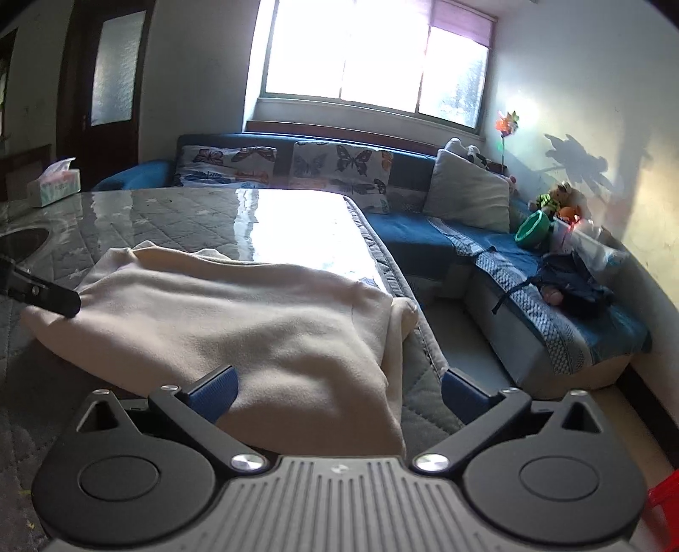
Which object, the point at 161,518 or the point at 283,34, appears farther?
the point at 283,34

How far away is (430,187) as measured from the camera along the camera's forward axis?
1979mm

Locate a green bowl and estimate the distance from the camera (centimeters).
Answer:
[533, 229], 151.9 centimeters

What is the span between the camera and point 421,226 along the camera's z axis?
171.7 centimetres

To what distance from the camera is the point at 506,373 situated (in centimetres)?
121.8

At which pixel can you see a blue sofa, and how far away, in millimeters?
(425, 229), 1657 millimeters

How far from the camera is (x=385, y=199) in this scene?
188.0 centimetres

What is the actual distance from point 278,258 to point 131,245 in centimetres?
18.9

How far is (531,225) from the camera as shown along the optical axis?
1.614 m

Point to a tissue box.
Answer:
[53,187]

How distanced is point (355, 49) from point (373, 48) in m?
0.161

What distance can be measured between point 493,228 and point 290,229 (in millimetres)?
1817

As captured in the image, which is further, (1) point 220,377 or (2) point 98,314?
(2) point 98,314

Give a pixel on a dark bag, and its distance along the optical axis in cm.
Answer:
[573,285], 103.1 cm

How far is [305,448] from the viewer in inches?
5.26

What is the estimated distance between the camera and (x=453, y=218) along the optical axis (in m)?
1.915

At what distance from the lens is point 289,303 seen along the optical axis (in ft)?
0.732

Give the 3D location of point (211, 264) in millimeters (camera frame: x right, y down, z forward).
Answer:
(-110, -25, 252)

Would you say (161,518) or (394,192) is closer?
(161,518)

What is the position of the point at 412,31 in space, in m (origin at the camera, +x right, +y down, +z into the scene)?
(0.667, -2.411, 2.091)
